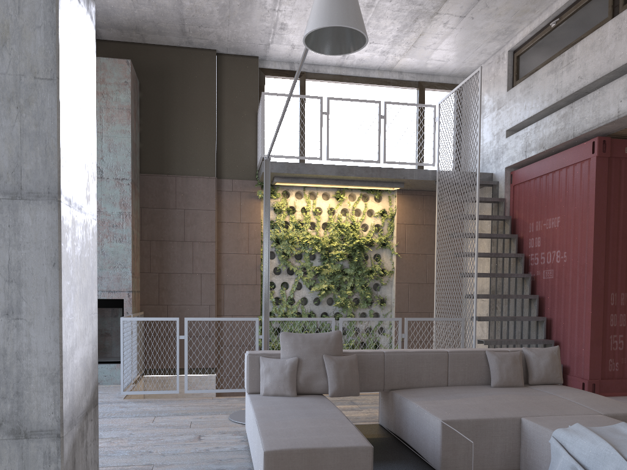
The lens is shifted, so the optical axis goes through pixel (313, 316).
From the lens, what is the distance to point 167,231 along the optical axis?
8.39 meters

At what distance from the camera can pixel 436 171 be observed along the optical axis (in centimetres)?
835

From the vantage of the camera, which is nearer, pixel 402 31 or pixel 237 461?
pixel 237 461

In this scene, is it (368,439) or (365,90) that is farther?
(365,90)

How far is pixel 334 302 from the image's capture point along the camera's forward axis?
9193 millimetres

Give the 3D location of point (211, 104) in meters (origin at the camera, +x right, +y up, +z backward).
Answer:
(-1.60, 3.33, -8.44)

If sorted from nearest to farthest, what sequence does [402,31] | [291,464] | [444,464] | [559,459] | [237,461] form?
[291,464]
[559,459]
[444,464]
[237,461]
[402,31]

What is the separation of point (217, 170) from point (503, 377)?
5731 mm

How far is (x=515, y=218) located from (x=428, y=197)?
1.63 meters

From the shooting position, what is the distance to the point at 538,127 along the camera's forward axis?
7.31 meters

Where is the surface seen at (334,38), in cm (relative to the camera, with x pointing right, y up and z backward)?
(14, 187, -361)

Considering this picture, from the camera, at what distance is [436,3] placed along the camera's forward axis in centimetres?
702

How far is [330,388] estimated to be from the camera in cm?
448

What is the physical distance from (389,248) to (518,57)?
11.3 ft

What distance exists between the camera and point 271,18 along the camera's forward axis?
7.45m

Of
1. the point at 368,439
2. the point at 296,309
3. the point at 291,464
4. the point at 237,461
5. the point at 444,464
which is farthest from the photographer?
the point at 296,309

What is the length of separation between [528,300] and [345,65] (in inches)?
192

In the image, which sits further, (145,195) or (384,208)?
(384,208)

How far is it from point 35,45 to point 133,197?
637cm

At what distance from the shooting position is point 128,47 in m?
8.19

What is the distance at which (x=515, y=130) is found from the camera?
26.6ft

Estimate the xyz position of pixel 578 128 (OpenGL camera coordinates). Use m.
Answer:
(3.21, 2.27, -6.49)

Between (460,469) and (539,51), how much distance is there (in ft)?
20.8
